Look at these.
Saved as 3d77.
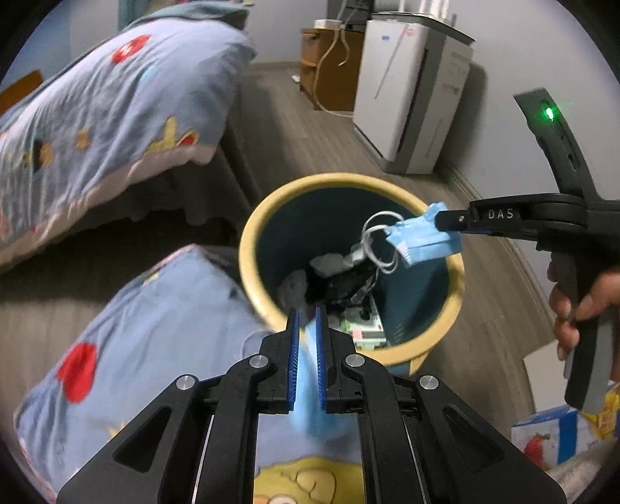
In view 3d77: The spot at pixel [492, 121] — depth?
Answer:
about 20.5 inches
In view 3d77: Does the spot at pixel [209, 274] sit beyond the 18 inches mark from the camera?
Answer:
no
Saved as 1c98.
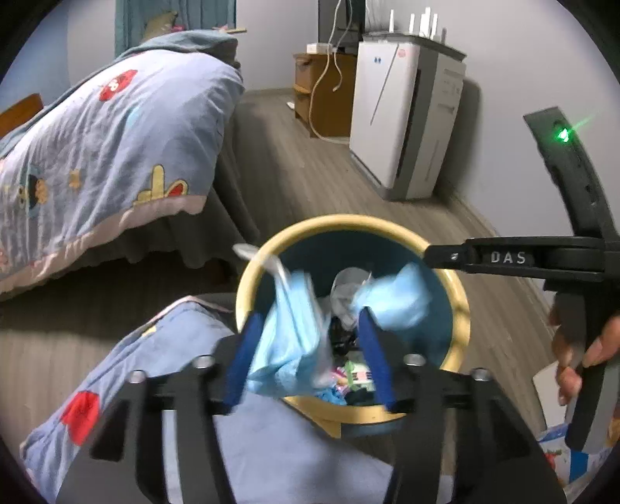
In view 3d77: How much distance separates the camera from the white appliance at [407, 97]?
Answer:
about 22.6 inches
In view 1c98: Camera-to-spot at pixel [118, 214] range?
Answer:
about 9.2 inches
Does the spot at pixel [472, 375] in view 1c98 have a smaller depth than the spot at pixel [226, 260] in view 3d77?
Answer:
yes
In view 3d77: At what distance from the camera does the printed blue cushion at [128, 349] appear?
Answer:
about 7.4 inches
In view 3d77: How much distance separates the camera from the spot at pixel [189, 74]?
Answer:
about 7.6 inches
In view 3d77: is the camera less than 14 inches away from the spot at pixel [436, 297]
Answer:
yes
